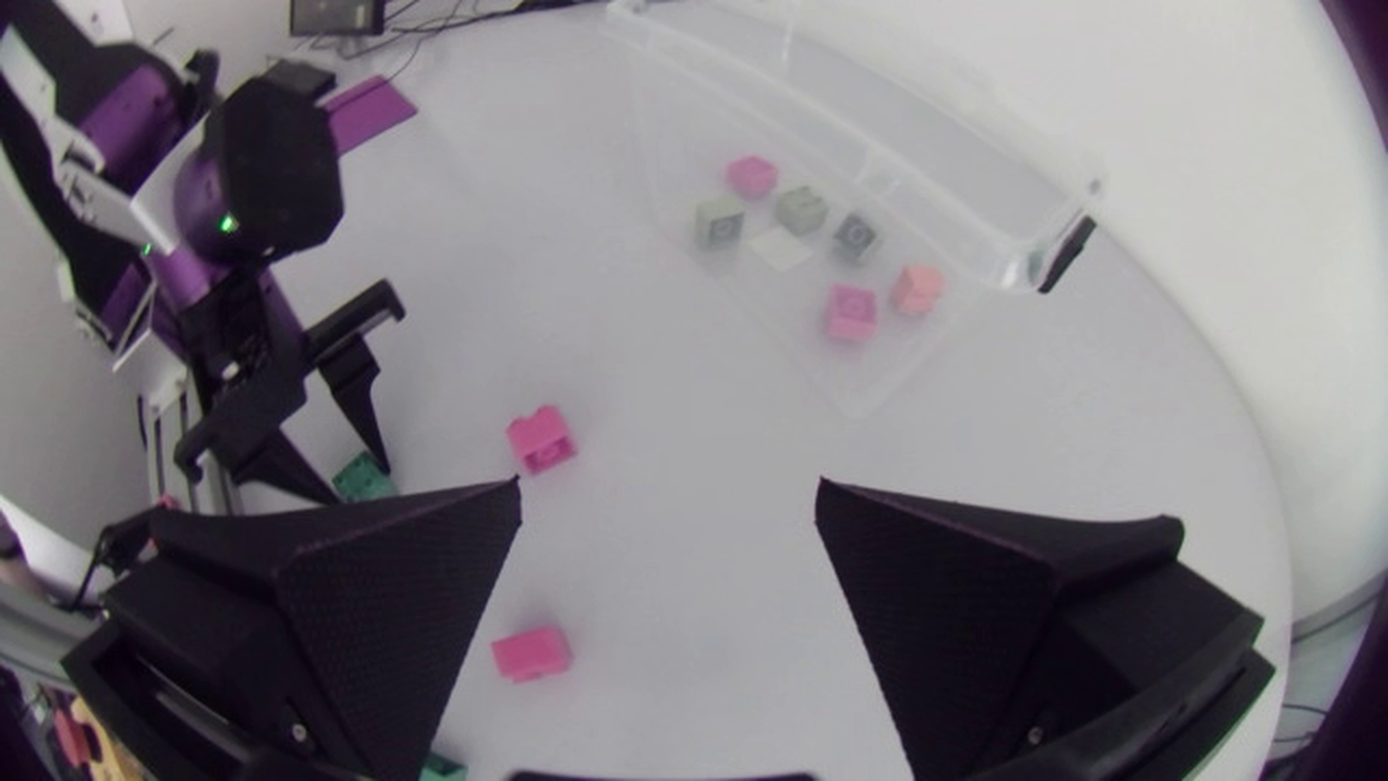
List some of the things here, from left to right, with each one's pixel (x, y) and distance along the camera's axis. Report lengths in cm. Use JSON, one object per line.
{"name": "green toy block", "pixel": [361, 480], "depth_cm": 24.4}
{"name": "pink toy block", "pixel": [541, 441], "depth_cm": 25.2}
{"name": "pink toy block", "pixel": [543, 651], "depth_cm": 19.5}
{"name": "gray toy block", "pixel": [718, 222], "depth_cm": 30.0}
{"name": "pink toy block", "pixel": [753, 176], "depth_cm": 23.6}
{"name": "gray toy block", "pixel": [801, 211], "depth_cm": 21.9}
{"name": "gray toy block", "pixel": [857, 239], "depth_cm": 19.5}
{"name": "clear plastic container", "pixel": [914, 183], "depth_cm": 14.8}
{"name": "pink toy block", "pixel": [916, 289], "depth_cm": 18.4}

